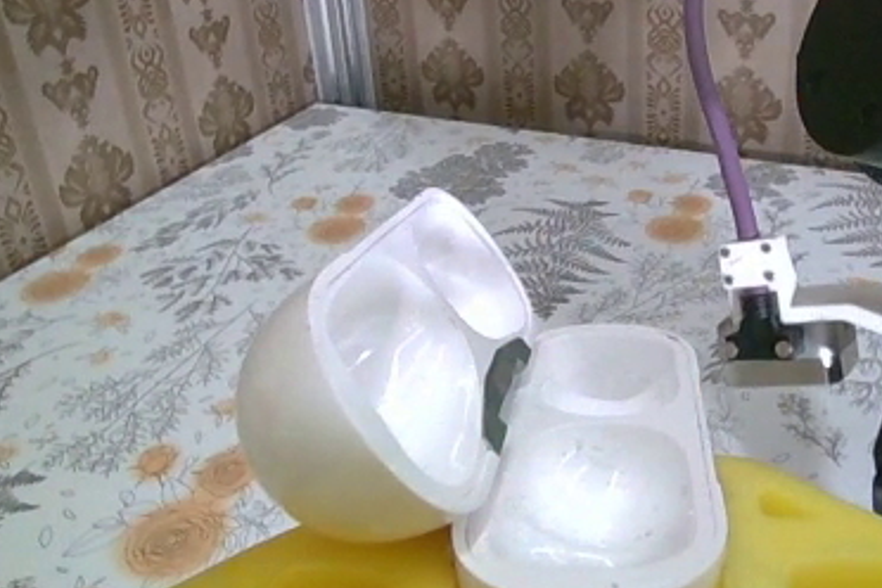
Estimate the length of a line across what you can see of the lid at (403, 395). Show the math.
Real size ≈ 2.1 cm
Endpoints: (314, 279), (483, 499)
Size in pixels = sqrt((483 - 314)^2 + (499 - 279)^2) = 277 px
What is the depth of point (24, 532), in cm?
40.5
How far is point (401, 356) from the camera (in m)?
0.075
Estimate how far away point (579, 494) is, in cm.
7.2
